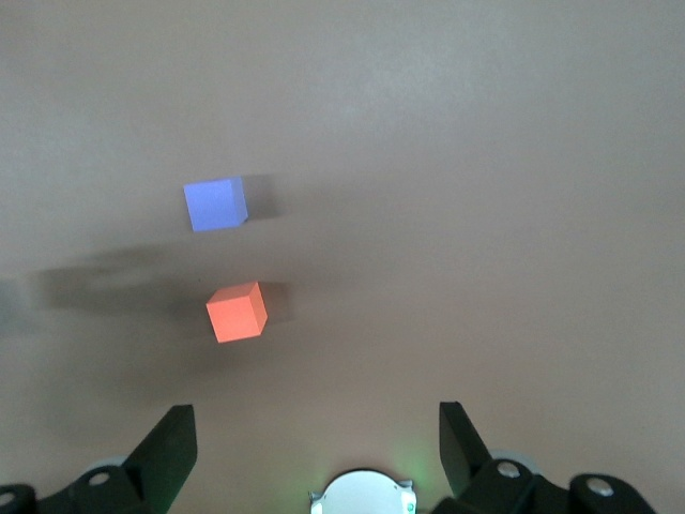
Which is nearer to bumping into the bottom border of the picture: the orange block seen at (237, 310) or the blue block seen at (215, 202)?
The orange block.
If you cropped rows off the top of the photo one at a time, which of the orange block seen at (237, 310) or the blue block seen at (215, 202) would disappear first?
The blue block.
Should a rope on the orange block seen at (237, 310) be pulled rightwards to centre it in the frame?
Yes.
